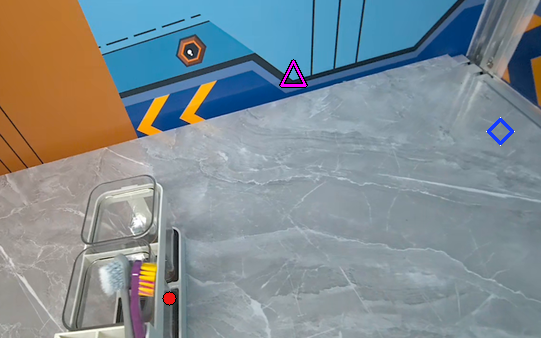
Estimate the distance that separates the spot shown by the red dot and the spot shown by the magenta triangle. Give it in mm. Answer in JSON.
{"estimate_mm": 407}
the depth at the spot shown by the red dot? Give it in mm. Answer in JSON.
{"estimate_mm": 324}
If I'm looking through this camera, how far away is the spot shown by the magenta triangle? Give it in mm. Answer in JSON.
{"estimate_mm": 584}
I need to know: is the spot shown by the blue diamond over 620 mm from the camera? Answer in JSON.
{"estimate": false}
